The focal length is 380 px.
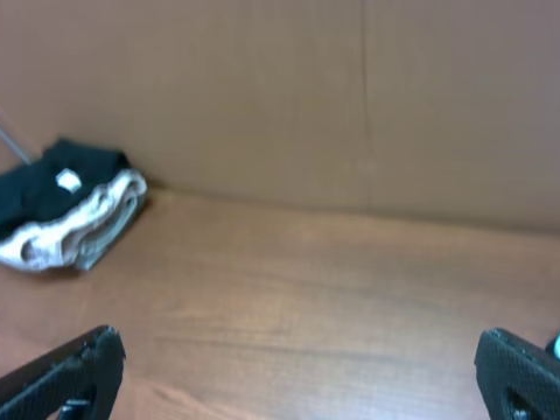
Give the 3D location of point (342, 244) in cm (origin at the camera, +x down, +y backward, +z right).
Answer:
(6.0, -65.5, 10.9)

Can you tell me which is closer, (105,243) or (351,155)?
(351,155)

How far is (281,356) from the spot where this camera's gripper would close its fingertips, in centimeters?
47.4

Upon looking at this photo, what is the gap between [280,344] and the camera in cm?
54.9

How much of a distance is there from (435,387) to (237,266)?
359mm

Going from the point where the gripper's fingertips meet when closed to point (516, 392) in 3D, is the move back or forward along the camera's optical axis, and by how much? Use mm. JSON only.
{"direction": "back", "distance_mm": 18}

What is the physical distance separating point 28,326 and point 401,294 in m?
0.622

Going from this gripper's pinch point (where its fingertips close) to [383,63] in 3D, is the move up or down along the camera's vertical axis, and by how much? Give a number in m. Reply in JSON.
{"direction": "up", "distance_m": 0.214}

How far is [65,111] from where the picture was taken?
0.755m

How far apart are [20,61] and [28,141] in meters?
0.277

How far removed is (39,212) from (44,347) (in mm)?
229

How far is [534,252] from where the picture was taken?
1.875 feet

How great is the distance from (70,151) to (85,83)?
0.627 ft

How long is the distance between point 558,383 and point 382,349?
1.601 feet

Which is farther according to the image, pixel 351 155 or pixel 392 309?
pixel 351 155

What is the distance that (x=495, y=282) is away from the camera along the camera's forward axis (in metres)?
0.549

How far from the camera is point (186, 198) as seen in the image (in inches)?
32.36

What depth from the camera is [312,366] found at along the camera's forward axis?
517mm

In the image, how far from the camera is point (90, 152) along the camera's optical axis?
79.6 cm

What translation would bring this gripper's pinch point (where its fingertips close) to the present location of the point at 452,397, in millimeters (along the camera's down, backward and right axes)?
(197, -361, 209)

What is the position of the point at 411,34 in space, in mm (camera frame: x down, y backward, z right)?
(-198, -417, 148)

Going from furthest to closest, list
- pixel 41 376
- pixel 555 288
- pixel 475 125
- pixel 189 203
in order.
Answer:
pixel 189 203
pixel 555 288
pixel 475 125
pixel 41 376

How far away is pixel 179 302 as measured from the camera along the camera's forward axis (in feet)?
2.084

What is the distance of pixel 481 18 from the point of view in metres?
0.382

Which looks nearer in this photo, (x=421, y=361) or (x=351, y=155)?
(x=421, y=361)

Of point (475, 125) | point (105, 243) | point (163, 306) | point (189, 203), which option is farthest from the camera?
point (189, 203)

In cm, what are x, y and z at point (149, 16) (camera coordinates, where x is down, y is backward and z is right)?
(-25.9, -51.1, -17.3)
